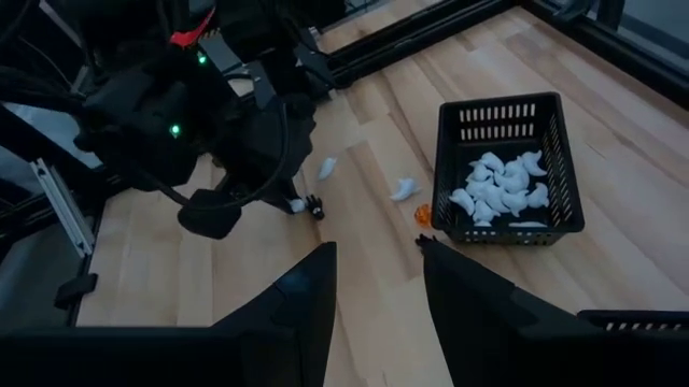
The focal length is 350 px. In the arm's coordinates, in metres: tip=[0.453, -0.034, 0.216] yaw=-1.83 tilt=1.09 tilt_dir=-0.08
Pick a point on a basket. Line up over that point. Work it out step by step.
Basket: pixel (508, 127)
Where the gripper would land: below the image
Error right in the image ≈ 0.107 m
Error up in the image ≈ 0.239 m
Image right, in the arm's axes = (cos(yaw), sin(yaw)) = (cos(-1.83), sin(-1.83)) = (-0.256, -0.967)
Image up, in the arm's axes = (-sin(yaw), cos(yaw)) = (0.967, -0.256)
Move = error right · image right + error up · image up = 0.107 · (-0.256, -0.967) + 0.239 · (0.967, -0.256) = (0.204, -0.165) m
Goal = tip + move = (0.453, -0.034) + (0.204, -0.165) = (0.657, -0.199) m
Length of the move = √(0.204² + (-0.165)²) = 0.262 m
Lined up already (within 0.02 m)? 0.262 ≥ 0.02, so no
